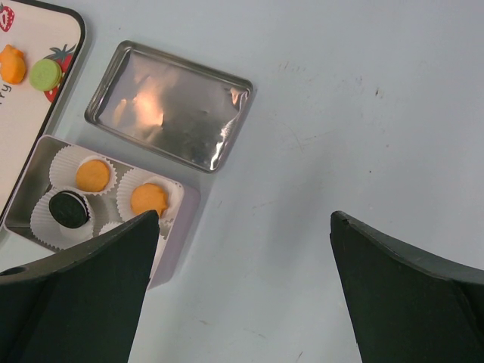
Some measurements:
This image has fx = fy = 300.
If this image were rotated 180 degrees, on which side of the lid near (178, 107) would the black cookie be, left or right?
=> Right
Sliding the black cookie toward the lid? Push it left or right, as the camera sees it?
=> Right
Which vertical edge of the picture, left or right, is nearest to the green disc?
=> Left
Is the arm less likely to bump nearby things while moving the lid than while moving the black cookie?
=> No
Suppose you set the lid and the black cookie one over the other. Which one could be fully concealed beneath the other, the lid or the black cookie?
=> The black cookie
